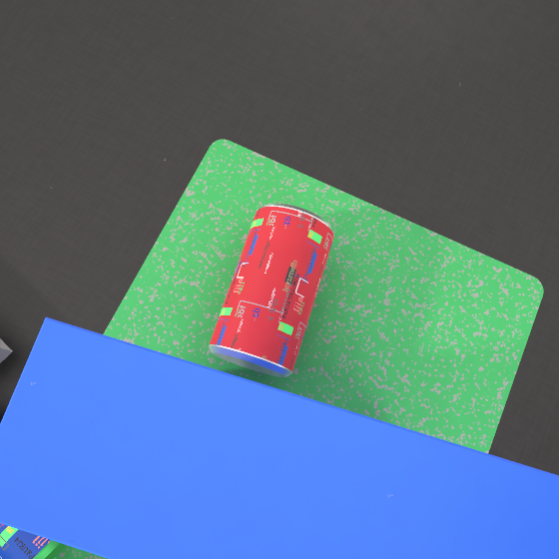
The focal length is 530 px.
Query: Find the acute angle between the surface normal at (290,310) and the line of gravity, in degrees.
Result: 34
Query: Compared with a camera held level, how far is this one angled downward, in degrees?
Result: 75
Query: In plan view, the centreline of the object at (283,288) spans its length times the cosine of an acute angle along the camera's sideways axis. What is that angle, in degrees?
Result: 72
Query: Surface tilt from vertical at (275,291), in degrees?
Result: 85
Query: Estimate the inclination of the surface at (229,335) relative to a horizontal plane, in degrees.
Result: 34
